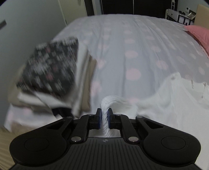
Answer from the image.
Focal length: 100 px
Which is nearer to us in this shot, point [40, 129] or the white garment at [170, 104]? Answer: point [40, 129]
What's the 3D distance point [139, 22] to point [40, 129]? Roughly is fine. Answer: 104 cm
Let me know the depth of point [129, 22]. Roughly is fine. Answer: 74 cm
